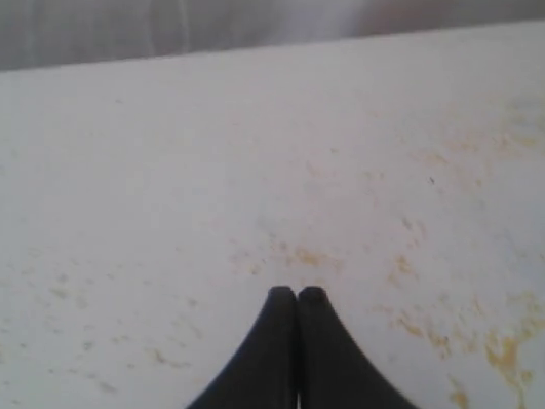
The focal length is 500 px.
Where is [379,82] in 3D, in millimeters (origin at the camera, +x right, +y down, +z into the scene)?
(94, -107, 439)

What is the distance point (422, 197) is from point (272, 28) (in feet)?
1.03

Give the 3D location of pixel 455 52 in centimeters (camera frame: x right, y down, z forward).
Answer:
(17.8, -14.7, 48.5)

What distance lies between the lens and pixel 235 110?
0.40 meters

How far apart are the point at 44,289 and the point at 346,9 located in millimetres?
435

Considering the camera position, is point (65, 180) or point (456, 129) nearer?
point (65, 180)

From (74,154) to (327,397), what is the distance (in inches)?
12.60

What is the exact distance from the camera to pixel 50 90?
41.9cm

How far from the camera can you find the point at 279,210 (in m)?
0.31

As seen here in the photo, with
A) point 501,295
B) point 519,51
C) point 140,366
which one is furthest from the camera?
point 519,51

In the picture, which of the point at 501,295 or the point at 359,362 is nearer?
the point at 359,362

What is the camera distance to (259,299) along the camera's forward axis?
25.8 cm

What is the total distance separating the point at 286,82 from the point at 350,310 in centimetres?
24.4

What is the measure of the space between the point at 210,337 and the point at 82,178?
0.15 metres

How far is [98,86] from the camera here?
42.6 centimetres

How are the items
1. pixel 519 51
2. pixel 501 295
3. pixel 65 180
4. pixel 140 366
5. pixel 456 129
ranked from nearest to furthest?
pixel 140 366 → pixel 501 295 → pixel 65 180 → pixel 456 129 → pixel 519 51

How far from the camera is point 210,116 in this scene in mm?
393

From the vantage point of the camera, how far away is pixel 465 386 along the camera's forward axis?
22.2cm

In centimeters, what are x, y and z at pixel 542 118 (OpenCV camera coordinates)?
(21.4, -6.8, 39.6)

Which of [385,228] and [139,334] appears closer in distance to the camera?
[139,334]

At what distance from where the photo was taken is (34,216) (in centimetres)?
30.5

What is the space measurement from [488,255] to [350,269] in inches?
3.13

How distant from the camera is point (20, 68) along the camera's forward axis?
0.52 m
